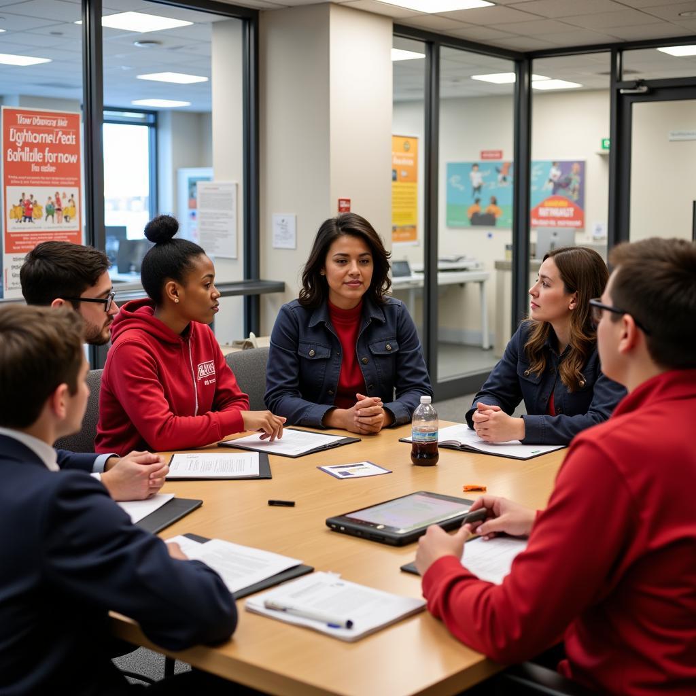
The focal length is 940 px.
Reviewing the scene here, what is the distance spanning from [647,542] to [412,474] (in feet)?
3.83

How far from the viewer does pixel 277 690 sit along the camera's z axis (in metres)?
1.34

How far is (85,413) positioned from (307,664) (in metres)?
1.59

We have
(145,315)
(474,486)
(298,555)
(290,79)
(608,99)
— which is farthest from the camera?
(608,99)

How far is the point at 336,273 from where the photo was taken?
3258 mm

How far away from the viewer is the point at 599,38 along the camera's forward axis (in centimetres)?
679

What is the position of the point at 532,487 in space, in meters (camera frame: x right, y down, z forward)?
(0.45, 0.34, 2.31)

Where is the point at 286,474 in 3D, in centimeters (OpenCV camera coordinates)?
(-16, 32, 241)

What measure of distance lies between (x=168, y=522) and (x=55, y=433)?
0.53 metres

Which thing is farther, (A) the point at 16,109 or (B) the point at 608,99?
(B) the point at 608,99

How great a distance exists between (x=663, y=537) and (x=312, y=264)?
7.13 feet

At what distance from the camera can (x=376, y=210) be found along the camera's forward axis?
608 cm

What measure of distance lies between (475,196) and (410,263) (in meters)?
0.96

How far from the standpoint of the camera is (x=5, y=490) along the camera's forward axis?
4.51ft

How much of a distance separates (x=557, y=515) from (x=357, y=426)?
64.5 inches

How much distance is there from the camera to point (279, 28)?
579 centimetres

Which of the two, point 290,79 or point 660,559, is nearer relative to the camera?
point 660,559

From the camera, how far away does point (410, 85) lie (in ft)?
21.4

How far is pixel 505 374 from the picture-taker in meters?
3.14

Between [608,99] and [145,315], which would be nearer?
[145,315]

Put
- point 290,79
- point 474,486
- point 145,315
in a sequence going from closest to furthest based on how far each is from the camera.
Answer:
point 474,486
point 145,315
point 290,79

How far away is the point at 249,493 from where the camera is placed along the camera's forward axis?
2217 millimetres

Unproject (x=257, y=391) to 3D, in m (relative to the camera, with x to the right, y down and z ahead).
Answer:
(-0.33, 0.16, 3.45)
